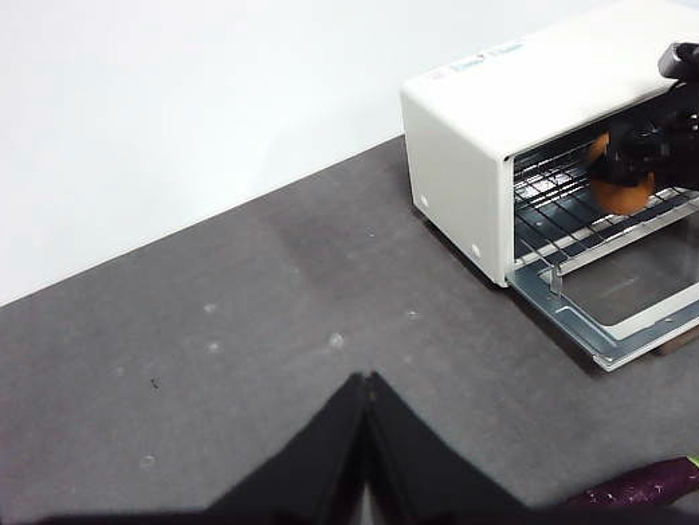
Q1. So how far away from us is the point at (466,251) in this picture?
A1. roughly 717 mm

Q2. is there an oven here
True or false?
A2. true

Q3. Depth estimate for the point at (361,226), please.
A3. roughly 843 mm

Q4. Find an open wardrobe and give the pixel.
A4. I can't answer that: there isn't an open wardrobe in the photo.

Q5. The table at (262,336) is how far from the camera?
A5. roughly 722 mm

